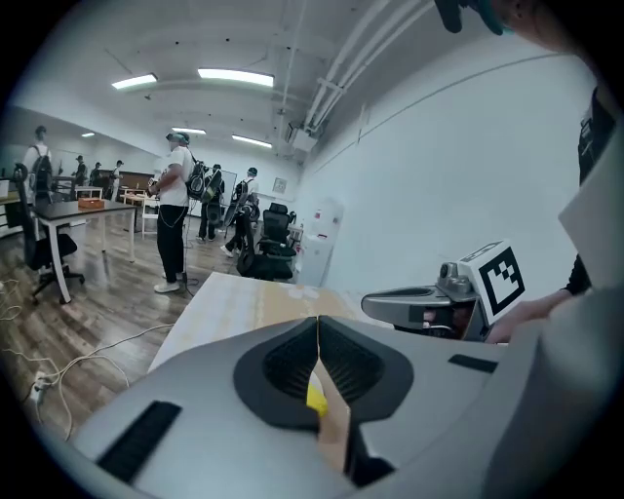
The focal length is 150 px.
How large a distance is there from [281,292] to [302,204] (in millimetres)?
2833

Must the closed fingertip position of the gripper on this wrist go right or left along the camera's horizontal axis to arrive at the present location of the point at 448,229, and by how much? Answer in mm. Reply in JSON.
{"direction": "right", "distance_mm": 613}

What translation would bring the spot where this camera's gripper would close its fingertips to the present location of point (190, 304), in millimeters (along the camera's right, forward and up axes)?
(-336, 197, -107)

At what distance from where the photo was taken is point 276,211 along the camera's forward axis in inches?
87.58

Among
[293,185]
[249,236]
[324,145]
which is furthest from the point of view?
[293,185]

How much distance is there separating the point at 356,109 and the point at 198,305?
241.1 centimetres

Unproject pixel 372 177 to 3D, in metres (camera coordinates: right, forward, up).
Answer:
(0.489, 1.120, 0.556)

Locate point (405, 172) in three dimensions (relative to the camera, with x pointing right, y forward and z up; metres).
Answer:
(0.591, 0.813, 0.472)

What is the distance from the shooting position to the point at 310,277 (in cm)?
153.6

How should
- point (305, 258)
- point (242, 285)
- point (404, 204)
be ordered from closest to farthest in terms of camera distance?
point (242, 285) < point (404, 204) < point (305, 258)

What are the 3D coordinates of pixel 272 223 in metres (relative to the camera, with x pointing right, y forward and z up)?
(-0.642, 2.211, 0.321)

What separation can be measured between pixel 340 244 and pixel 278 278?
0.70m

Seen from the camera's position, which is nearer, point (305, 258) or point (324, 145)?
point (305, 258)

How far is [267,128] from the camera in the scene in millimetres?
2871

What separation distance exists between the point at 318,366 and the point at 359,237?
1.04 meters

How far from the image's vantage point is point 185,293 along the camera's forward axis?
112.7 centimetres

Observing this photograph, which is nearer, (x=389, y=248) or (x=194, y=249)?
(x=389, y=248)

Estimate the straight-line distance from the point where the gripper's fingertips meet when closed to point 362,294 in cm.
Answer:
61.0

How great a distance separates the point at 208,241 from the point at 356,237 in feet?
9.28

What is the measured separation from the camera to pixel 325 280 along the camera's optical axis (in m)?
1.59

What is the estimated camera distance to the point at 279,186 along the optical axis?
12.822 ft

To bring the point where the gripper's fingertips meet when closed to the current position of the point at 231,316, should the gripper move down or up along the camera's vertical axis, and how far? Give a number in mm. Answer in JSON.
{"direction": "down", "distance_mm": 134}

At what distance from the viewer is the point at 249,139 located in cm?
286.2

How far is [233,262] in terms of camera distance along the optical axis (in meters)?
2.14

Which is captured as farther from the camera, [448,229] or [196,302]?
[448,229]

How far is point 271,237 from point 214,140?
3501 mm

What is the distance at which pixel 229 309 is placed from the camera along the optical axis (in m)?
0.35
